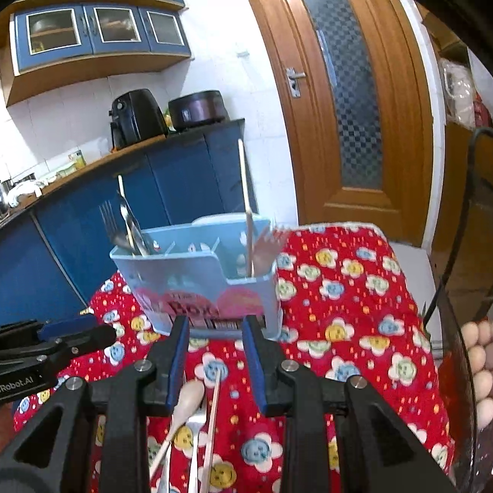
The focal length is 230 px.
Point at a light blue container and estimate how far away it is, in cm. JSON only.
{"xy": [195, 274], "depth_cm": 23.2}
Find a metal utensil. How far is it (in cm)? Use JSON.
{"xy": [197, 420], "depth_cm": 20.4}
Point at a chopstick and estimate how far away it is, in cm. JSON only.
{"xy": [208, 457], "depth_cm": 16.8}
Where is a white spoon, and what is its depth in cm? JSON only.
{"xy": [191, 392], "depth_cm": 22.7}
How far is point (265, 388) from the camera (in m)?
0.074
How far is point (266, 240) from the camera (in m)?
0.198
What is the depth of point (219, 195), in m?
1.215
